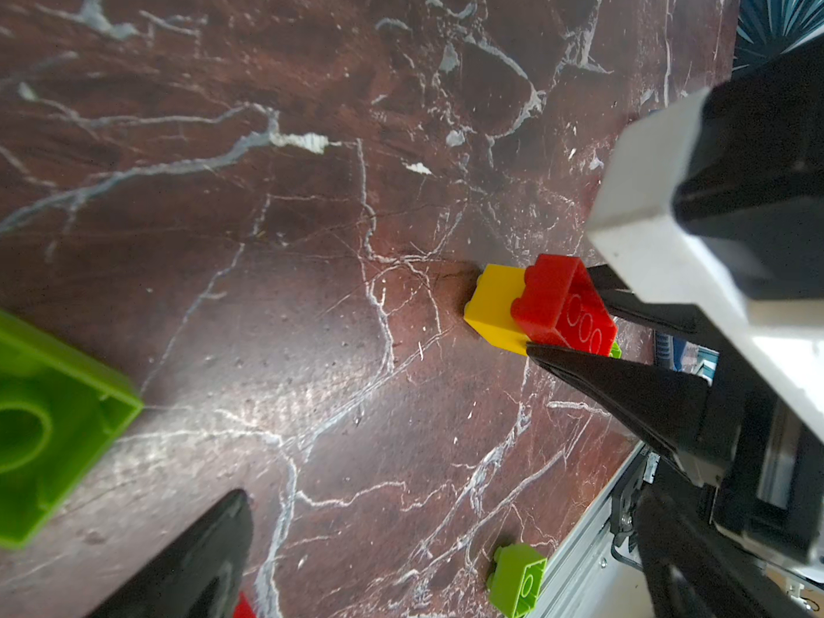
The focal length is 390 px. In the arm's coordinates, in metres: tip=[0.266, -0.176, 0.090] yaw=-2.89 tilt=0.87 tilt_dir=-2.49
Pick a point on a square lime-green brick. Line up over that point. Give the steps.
Square lime-green brick: pixel (8, 415)
Where the gripper would land: (295, 403)
Error right in the image ≈ -0.069 m
Error up in the image ≈ 0.026 m (measured in the arm's xy plane; from this camera angle, the point appears below the landing spot)
Image right, in the arm's axes = (cos(yaw), sin(yaw)) = (cos(-2.89), sin(-2.89)) = (-0.969, -0.249)
Image up, in the arm's axes = (-sin(yaw), cos(yaw)) = (0.249, -0.969)
Move = error right × image right + error up × image up = -0.069 × (-0.969, -0.249) + 0.026 × (0.249, -0.969) = (0.073, -0.008) m
Goal = tip + move = (0.266, -0.176) + (0.073, -0.008) = (0.339, -0.184) m
Distance to move = √(0.073² + (-0.008)²) = 0.073 m
Lined up before moving (within 0.02 m)? 0.073 ≥ 0.02, so no
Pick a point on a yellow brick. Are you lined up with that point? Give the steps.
Yellow brick: pixel (501, 278)
Where the gripper would land: (295, 403)
Error right in the image ≈ 0.099 m
Error up in the image ≈ 0.035 m
Image right, in the arm's axes = (cos(yaw), sin(yaw)) = (cos(-2.89), sin(-2.89)) = (-0.969, -0.249)
Image up, in the arm's axes = (-sin(yaw), cos(yaw)) = (0.249, -0.969)
Move = error right × image right + error up × image up = 0.099 × (-0.969, -0.249) + 0.035 × (0.249, -0.969) = (-0.087, -0.059) m
Goal = tip + move = (0.266, -0.176) + (-0.087, -0.059) = (0.179, -0.235) m
Distance to move = √((-0.087)² + (-0.059)²) = 0.105 m
Lined up (within 0.02 m)? 0.105 ≥ 0.02, so no
